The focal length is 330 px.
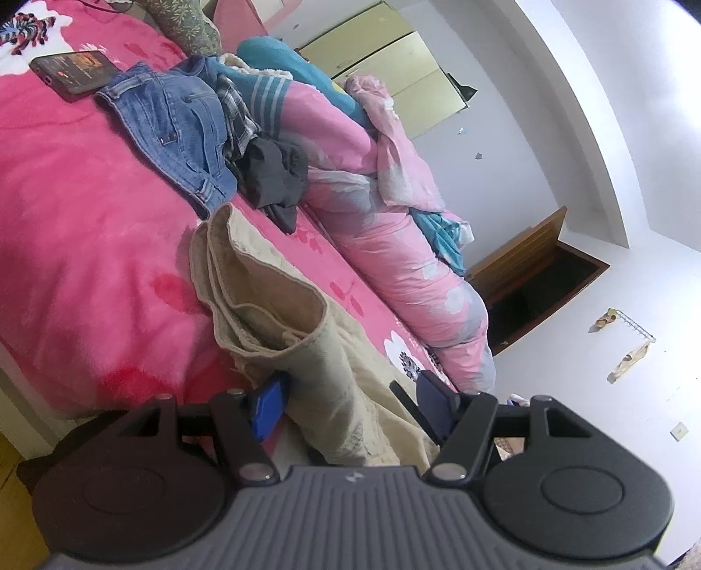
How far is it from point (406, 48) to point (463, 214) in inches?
60.33

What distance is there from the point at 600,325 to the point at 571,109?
158.6cm

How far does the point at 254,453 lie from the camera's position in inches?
2.59

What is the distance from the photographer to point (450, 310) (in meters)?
1.020

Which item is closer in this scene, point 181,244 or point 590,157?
point 181,244

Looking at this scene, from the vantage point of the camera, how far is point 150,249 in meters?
0.176

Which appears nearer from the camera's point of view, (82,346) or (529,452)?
(529,452)

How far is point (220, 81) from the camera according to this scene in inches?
15.10

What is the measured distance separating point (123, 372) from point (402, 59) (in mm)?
2514

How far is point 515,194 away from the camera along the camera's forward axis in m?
2.673

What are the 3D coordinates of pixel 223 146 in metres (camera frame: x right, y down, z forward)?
(-0.171, -0.204, 0.374)

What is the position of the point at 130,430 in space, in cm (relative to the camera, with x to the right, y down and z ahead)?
(-5.7, 3.3, 6.5)

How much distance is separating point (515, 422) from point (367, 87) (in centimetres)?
95.8

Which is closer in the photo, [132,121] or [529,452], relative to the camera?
[529,452]

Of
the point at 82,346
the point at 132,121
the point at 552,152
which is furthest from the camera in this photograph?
the point at 552,152

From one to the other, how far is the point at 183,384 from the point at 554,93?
3111 mm

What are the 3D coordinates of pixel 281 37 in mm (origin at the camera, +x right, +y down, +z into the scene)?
(-442, -1632, 1509)

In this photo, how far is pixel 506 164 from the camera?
2.559 m

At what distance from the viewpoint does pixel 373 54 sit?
1.828 meters

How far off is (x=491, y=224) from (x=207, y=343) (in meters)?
3.061

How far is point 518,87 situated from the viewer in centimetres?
221.7

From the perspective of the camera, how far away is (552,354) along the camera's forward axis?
77.04 inches

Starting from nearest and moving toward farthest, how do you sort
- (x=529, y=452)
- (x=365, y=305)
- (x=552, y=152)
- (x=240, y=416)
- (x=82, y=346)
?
(x=529, y=452) < (x=240, y=416) < (x=82, y=346) < (x=365, y=305) < (x=552, y=152)
